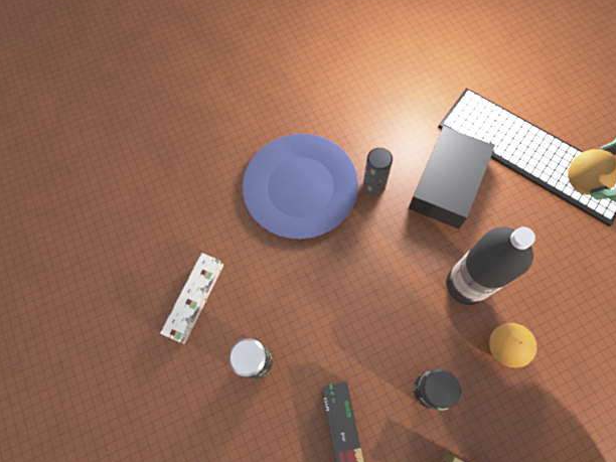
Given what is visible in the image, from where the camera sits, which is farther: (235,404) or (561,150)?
(561,150)

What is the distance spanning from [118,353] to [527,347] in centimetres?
81.0

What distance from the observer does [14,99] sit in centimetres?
119.4

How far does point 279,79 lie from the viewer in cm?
117.8

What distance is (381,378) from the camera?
924mm

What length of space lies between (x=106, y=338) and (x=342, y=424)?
1.700ft

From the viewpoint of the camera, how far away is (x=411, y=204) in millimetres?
1018

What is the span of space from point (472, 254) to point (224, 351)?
525 mm

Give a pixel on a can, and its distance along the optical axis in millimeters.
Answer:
(376,171), 941 millimeters

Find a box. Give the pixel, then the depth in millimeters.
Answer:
(192, 298), 958 millimeters

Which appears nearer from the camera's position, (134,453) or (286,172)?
(134,453)

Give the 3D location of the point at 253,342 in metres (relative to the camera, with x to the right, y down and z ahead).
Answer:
(-0.099, 0.202, 0.839)

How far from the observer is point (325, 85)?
1166 millimetres

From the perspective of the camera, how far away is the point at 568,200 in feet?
3.352

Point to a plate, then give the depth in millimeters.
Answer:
(300, 186), 1070 millimeters

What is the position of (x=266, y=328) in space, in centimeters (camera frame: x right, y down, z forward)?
(-8.7, 20.3, 96.8)

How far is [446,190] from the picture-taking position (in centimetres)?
97.9

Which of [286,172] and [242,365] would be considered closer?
[242,365]

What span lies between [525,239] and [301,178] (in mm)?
534

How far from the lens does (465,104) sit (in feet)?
3.648
